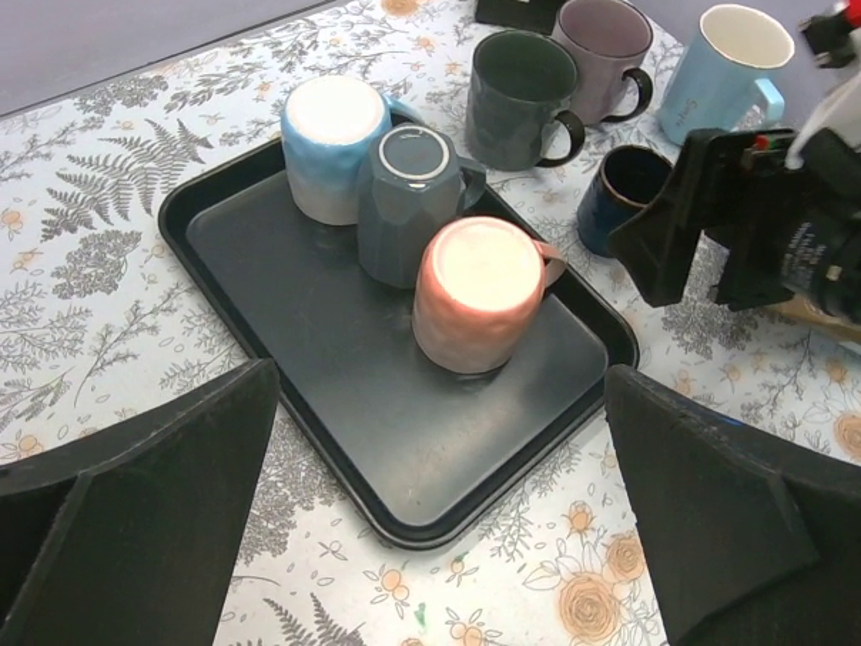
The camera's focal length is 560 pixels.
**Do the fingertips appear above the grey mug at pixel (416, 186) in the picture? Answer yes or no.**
No

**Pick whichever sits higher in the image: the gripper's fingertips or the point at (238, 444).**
The gripper's fingertips

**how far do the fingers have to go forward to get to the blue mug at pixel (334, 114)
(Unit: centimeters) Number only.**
29.0

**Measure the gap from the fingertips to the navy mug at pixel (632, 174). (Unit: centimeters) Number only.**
36.6

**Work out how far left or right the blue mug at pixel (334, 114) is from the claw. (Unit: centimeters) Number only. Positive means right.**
-8.2

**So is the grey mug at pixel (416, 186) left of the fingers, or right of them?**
left

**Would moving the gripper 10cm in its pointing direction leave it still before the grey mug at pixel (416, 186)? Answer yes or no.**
Yes

